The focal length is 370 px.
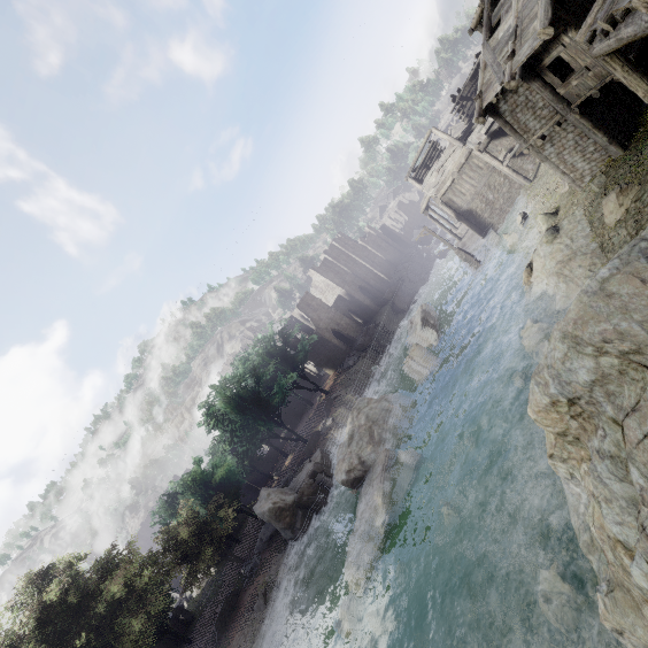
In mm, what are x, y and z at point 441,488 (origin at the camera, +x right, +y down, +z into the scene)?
(5536, 7725, 16953)

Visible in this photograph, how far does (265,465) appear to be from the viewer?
50.1m

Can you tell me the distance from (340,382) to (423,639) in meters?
33.9

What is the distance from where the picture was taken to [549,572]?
375 inches

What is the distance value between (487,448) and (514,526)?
3.93 m

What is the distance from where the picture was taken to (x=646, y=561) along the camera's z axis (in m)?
5.32

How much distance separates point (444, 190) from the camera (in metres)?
32.6

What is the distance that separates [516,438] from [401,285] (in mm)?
46526

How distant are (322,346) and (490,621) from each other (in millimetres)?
41299

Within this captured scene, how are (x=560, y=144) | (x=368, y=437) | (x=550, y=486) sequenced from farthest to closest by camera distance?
(x=368, y=437)
(x=560, y=144)
(x=550, y=486)

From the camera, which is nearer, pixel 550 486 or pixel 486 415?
pixel 550 486

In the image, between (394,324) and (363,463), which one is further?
(394,324)

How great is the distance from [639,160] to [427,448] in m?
15.9

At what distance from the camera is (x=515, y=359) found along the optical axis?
17300 mm

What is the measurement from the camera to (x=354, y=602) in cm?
1651

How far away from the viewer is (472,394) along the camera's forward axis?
64.1 ft

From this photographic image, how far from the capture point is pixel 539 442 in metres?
12.7

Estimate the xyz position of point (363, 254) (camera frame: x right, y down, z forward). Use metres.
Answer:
(7.23, -12.43, 65.93)

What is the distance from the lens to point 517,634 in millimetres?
9724

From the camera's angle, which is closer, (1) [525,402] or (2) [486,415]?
(1) [525,402]

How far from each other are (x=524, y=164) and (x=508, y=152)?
1.72 m

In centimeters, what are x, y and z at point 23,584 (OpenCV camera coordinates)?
(-1858, 1615, 2326)

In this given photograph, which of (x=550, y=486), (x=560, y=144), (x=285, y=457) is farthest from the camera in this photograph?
(x=285, y=457)
